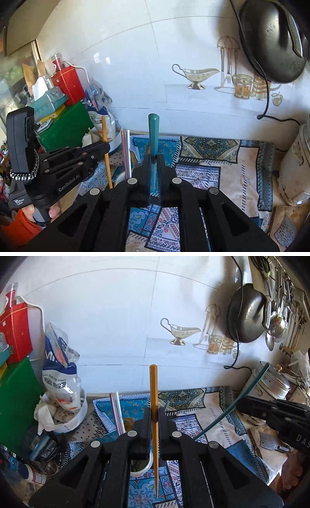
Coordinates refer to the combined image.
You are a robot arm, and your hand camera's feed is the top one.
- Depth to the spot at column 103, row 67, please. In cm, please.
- About 38.9 centimeters
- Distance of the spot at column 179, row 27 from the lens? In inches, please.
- About 8.6 inches
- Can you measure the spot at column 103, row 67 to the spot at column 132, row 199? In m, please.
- About 0.460 meters
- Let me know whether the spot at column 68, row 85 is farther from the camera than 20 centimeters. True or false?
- True
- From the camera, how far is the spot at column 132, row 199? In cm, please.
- About 6.6 centimeters
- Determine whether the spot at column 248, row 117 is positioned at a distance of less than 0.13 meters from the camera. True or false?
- False
